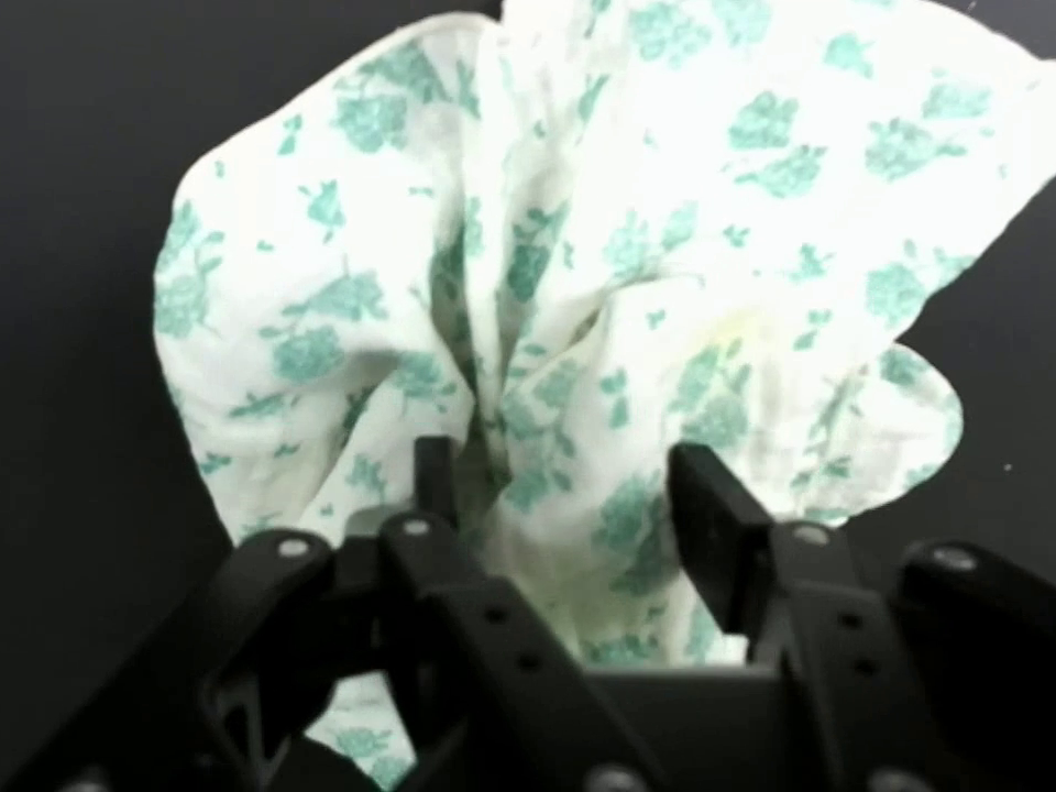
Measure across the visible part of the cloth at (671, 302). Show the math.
Real span ≈ 16.5 cm
Edge pixels: (224, 144), (959, 404)
Apparent span = √((959 − 224)² + (404 − 144)²) = 780 px
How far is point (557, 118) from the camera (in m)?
0.148
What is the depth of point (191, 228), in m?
0.155
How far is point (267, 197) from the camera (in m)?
0.154
